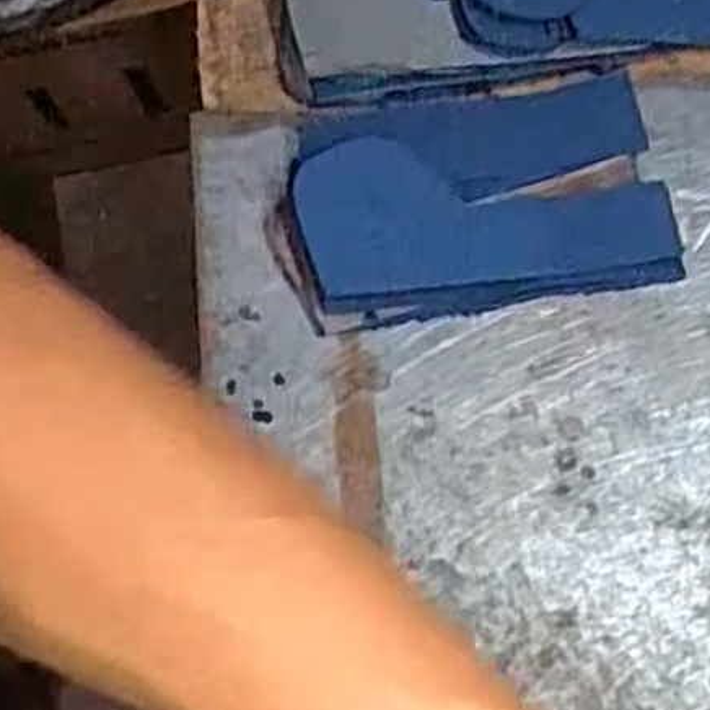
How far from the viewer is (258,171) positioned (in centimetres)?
49.2

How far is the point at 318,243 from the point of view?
46.7cm

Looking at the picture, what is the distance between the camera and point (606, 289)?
0.46m

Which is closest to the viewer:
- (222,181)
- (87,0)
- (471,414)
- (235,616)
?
(235,616)

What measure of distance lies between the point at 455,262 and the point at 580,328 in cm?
5.3

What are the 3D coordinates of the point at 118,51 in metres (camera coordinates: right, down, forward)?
(-0.270, -0.346, 1.393)

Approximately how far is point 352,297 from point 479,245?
52 millimetres

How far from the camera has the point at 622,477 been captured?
1.417 ft

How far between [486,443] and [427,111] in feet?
0.45

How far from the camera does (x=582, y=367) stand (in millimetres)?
449

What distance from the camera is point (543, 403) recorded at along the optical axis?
444 millimetres

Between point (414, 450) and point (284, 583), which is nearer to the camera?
point (284, 583)

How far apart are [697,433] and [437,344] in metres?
0.10

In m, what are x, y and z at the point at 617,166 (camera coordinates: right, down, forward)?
(0.103, -0.073, 0.470)

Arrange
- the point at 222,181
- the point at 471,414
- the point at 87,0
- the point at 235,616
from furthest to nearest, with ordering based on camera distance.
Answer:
1. the point at 87,0
2. the point at 222,181
3. the point at 471,414
4. the point at 235,616

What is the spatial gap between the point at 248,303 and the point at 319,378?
1.60 inches

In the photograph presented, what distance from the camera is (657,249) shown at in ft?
1.50

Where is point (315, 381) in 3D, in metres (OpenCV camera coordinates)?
(-0.014, 0.010, 0.456)

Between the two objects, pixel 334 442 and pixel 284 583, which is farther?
pixel 334 442

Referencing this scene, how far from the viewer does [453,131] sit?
47.9 centimetres

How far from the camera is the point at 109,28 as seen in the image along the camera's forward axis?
1.36m

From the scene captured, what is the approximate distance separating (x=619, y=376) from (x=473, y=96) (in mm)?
130

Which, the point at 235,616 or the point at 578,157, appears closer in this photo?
the point at 235,616
